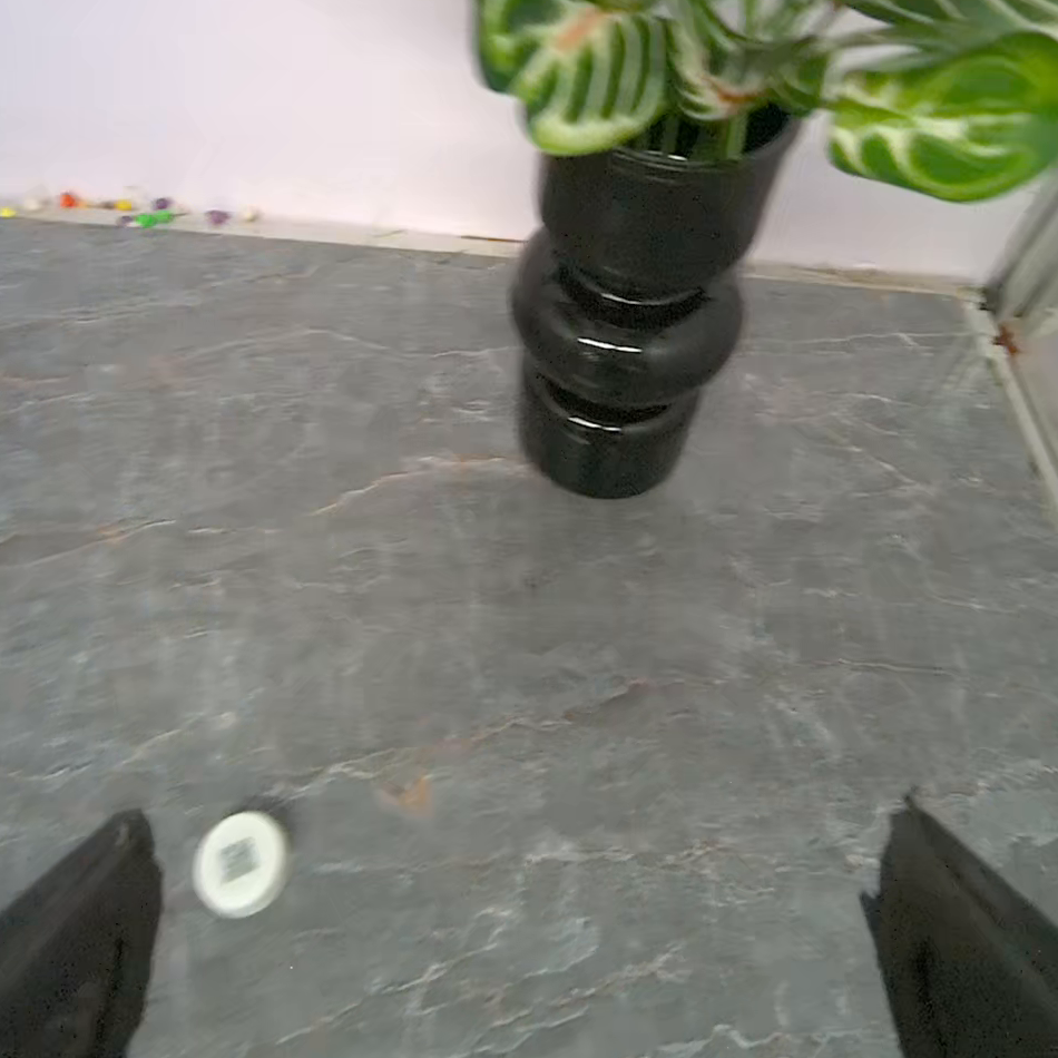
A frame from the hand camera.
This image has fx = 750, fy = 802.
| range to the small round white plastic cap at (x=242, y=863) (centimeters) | 26.5 |
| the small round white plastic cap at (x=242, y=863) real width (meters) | 0.035 |
